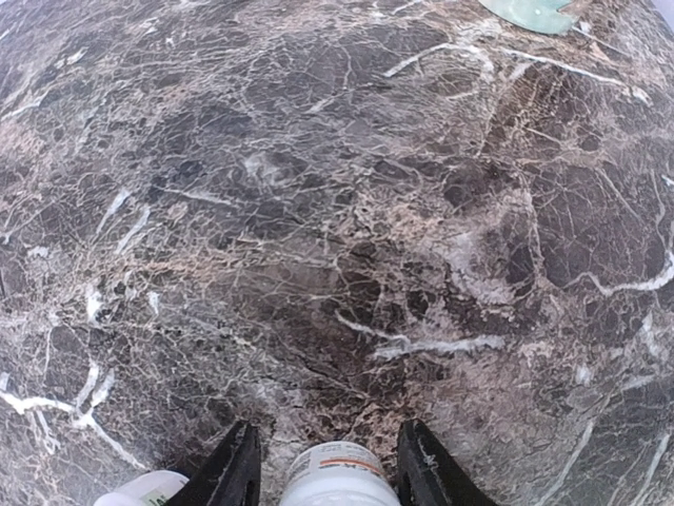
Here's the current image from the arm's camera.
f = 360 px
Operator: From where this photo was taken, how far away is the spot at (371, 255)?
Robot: 12.6 cm
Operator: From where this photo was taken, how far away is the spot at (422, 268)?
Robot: 12.4 cm
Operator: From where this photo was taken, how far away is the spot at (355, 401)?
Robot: 11.4 cm
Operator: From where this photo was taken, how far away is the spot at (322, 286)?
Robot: 12.4 cm
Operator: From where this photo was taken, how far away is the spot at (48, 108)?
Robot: 15.8 cm
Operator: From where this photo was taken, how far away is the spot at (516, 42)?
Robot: 15.1 cm
